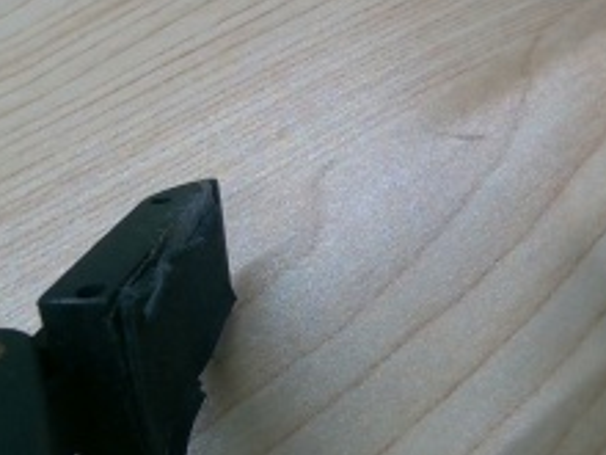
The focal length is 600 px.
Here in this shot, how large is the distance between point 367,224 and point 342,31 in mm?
47

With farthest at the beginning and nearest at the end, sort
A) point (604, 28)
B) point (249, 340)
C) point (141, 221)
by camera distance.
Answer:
point (604, 28) > point (249, 340) > point (141, 221)

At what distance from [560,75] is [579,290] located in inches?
1.90

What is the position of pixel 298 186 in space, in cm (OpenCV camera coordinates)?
(0.0, -0.8, 11.6)

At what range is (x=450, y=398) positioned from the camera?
0.095 m

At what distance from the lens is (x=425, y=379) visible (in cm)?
9.7

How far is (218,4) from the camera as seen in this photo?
137mm

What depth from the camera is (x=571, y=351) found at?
0.096 metres

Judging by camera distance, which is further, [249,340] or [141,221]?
[249,340]

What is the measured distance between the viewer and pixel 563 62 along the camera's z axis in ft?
0.398

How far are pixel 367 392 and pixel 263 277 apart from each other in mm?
28

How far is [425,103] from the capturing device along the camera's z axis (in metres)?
0.121

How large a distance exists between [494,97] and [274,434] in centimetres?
7.8

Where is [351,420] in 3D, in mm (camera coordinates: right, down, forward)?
(8, 31, 96)

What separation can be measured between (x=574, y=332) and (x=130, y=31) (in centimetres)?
11.0

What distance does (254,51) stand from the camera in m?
0.131

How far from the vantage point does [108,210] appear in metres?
0.118

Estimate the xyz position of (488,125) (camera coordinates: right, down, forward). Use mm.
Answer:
(38, -21, 117)

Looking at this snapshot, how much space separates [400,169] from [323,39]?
0.036 meters

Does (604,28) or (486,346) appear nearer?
(486,346)

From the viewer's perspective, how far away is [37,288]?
0.370 feet

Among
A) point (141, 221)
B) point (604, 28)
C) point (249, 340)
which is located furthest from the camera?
point (604, 28)

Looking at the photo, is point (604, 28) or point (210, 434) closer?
point (210, 434)
